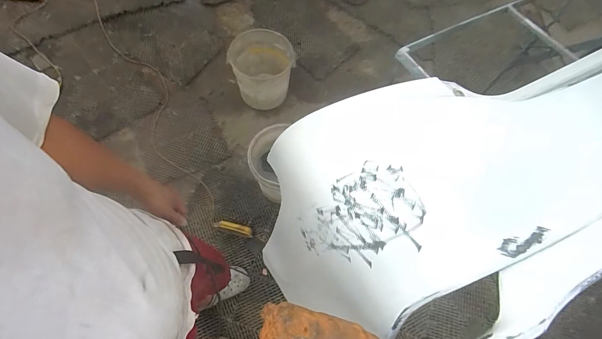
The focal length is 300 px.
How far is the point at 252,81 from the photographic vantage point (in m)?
1.421

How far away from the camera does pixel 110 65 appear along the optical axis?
1.713 m

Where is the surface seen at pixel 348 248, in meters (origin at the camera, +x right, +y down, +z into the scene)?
(0.085, 0.140, 0.532)

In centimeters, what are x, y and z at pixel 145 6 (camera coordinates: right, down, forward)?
(-99.7, -104.7, 192.8)

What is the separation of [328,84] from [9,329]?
175.1cm

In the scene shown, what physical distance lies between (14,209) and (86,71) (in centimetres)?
189.0

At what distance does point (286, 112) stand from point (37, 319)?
4.952 feet

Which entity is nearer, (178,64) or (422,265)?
(422,265)

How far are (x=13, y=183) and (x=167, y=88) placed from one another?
1650 millimetres

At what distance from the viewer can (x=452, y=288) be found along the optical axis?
18.26 inches

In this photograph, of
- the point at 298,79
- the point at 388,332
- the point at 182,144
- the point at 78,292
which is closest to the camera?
the point at 78,292

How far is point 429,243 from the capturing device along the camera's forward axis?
481 millimetres

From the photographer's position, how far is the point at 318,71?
5.863ft

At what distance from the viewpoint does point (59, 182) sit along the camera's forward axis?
0.246 m

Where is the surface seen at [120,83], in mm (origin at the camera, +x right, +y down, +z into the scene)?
(-1011, -479, 1682)

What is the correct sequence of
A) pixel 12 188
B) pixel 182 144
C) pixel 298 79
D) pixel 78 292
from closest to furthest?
pixel 12 188
pixel 78 292
pixel 182 144
pixel 298 79

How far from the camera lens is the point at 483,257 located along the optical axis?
1.516 feet

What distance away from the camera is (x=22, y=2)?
1.760 m

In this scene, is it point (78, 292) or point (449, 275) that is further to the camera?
point (449, 275)

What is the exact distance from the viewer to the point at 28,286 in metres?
0.212

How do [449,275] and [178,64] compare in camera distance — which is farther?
[178,64]

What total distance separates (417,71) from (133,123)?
1.509 meters

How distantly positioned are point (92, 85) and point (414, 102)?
5.887 feet
